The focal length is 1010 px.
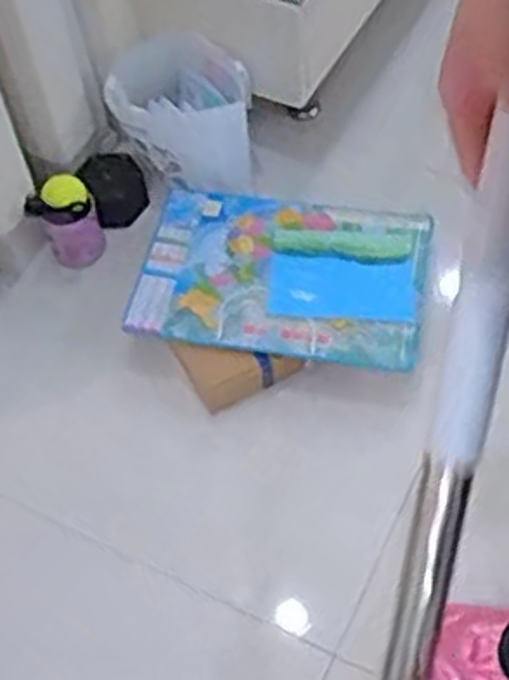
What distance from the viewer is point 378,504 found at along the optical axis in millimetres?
1347

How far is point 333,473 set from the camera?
1398mm

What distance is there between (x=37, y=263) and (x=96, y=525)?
1.407 ft

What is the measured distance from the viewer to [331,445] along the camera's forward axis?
1413 mm

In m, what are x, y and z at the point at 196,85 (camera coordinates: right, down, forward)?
(-0.094, -0.414, 1.628)

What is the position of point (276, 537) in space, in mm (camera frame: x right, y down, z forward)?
(30, 262, 1370)

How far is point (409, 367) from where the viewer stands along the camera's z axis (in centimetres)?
140.9

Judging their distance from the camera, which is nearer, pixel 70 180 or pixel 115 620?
pixel 115 620

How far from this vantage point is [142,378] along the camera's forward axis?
1.498 metres

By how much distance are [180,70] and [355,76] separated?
0.332 metres

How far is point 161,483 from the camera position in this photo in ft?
4.689

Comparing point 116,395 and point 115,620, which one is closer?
point 115,620

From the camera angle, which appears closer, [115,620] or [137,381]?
[115,620]

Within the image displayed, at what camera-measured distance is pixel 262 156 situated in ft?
5.445

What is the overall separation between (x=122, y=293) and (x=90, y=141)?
0.269m

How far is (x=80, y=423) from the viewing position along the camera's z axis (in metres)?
1.460

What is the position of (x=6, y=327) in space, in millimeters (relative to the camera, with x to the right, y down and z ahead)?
(-370, -19, 1525)

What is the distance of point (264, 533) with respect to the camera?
1.378 m

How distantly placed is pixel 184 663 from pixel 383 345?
489mm

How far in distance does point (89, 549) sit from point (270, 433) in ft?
0.961

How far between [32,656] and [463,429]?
3.206 ft
